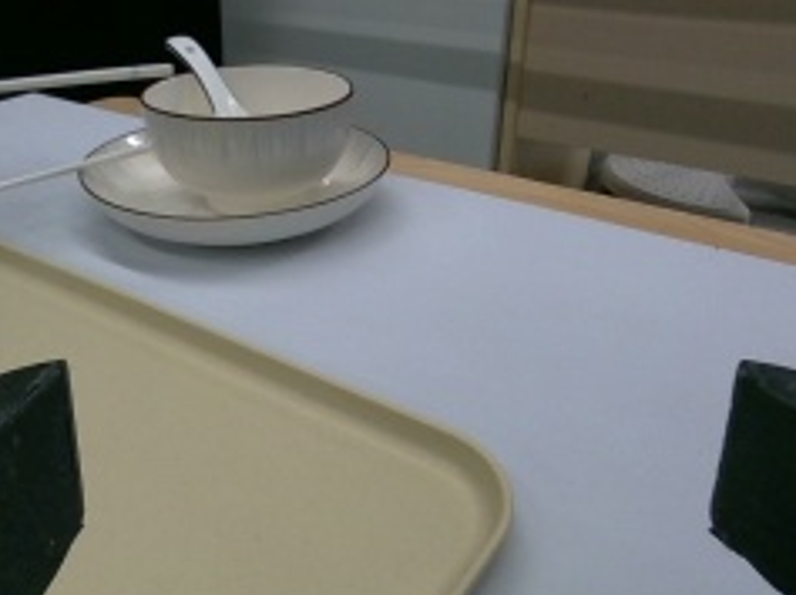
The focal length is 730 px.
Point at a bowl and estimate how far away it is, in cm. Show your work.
Position in the image: (250, 159)
Opposite edges: (153, 146), (350, 127)
Apparent size = sqrt((350 - 153)^2 + (146 - 127)^2) = 198 px
Real size: about 10.3 cm
Depth = focal length * real size / apparent size = 730 * 10.3 / 198 = 38.0 cm
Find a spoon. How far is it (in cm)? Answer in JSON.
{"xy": [183, 45], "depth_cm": 44.1}
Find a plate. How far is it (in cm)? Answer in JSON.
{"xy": [132, 186], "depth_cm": 43.5}
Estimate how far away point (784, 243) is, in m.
0.43
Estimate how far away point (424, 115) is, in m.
1.59
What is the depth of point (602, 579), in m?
0.21
